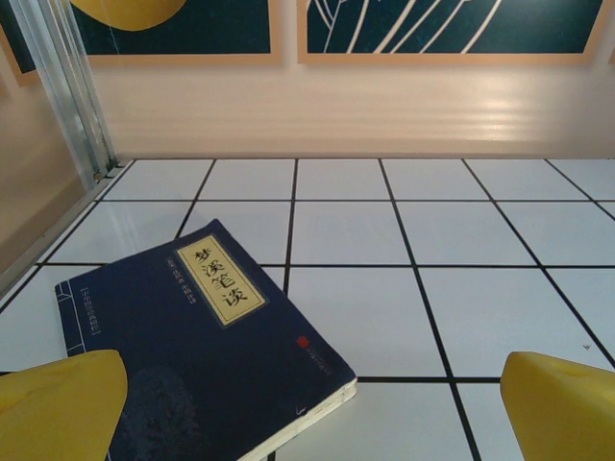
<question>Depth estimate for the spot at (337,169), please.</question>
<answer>43.6 centimetres.</answer>
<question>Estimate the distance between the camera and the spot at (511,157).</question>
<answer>47.6 centimetres.</answer>
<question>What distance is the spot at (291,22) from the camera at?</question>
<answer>41.3 centimetres.</answer>
